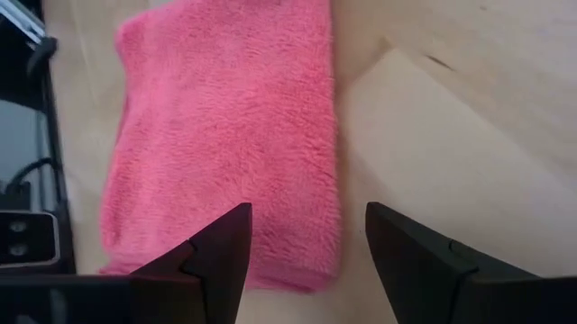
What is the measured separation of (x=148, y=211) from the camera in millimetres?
161

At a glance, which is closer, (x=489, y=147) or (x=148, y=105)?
(x=489, y=147)

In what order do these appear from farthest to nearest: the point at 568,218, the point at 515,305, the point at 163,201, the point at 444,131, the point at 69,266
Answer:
the point at 69,266, the point at 163,201, the point at 444,131, the point at 568,218, the point at 515,305

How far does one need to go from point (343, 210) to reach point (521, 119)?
0.212 feet

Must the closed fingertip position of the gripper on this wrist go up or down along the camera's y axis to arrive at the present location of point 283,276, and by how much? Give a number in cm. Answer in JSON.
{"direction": "down", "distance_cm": 2.7}

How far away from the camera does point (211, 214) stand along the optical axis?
0.461ft

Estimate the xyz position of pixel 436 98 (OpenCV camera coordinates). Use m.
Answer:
(0.054, -0.024, 0.105)

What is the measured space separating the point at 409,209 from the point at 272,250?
0.056 m

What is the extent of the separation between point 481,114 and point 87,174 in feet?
0.849

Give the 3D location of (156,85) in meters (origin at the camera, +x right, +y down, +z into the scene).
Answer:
(-0.084, -0.049, 0.186)

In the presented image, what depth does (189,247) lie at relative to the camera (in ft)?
0.228

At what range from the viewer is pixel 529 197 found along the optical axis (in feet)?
0.278

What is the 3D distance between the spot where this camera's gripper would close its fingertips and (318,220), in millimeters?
8

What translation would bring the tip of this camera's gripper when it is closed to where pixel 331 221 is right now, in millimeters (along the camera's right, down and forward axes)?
(6, 4, 4)

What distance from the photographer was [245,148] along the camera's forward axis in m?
0.140

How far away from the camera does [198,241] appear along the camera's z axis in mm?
73

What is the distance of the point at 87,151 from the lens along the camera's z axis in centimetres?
23.6

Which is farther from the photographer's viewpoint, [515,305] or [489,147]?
[489,147]

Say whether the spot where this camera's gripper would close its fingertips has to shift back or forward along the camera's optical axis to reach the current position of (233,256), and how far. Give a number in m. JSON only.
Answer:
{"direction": "back", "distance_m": 0.030}

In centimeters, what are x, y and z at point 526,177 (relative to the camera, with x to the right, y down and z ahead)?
(7.1, 0.4, 8.6)

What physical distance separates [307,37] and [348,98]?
0.039 metres

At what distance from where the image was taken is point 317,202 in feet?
0.385

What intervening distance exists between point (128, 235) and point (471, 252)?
0.165 metres

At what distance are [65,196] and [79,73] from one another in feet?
0.425

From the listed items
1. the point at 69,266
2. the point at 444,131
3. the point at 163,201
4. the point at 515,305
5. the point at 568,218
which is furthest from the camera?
the point at 69,266

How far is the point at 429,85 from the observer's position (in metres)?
0.108

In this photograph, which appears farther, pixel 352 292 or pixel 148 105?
pixel 148 105
